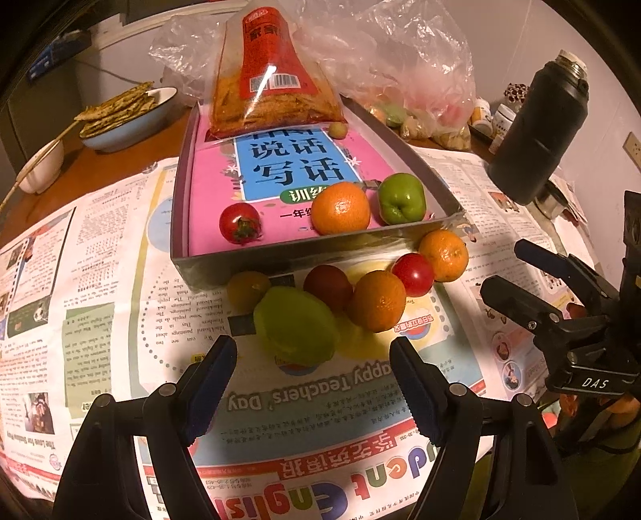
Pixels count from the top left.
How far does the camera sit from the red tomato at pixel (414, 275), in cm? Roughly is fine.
It's 16 cm away.
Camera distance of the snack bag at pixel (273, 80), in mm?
Roughly 219 mm.
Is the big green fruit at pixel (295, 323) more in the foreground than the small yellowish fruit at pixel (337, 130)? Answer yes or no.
yes
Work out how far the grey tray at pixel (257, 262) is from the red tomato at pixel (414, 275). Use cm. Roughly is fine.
Best guess: 10 cm.
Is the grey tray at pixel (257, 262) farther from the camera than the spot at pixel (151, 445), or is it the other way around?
Probably the grey tray at pixel (257, 262).
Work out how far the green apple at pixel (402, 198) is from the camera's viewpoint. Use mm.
Maybe 163 mm.
